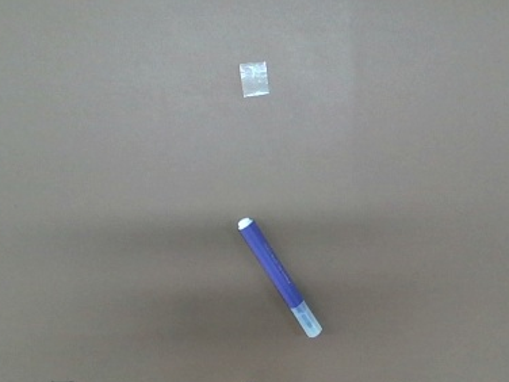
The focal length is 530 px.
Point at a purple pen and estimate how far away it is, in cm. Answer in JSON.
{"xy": [248, 226], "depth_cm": 49.3}
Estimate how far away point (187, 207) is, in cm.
49.6
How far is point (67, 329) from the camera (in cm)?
50.9
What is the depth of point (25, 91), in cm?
47.8
